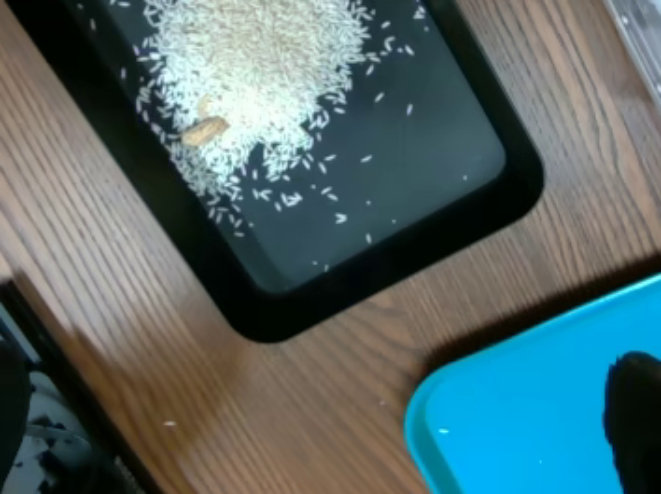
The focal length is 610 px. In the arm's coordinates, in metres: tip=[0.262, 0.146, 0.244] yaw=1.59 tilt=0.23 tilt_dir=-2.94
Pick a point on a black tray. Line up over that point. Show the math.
Black tray: at (449, 181)
Where the gripper would land: (338, 120)
Offset right in the picture: about 0.062 m
Offset up in the picture: about -0.035 m
Picture right, in the arm's axes = (cos(yaw), sin(yaw)) = (cos(1.59), sin(1.59)) = (-0.019, 1.000)
Picture up, in the arm's axes = (-sin(yaw), cos(yaw)) = (-1.000, -0.019)
Move = offset right * picture right + offset up * picture up = 0.062 * (-0.019, 1.000) + (-0.035) * (-1.000, -0.019) = (0.034, 0.063) m
New position = tip + move = (0.262, 0.146) + (0.034, 0.063) = (0.296, 0.209) m
Length of the move = sqrt(0.034^2 + 0.063^2) = 0.072 m
Lined up to begin with (within 0.02 m)? 0.072 >= 0.02, so no
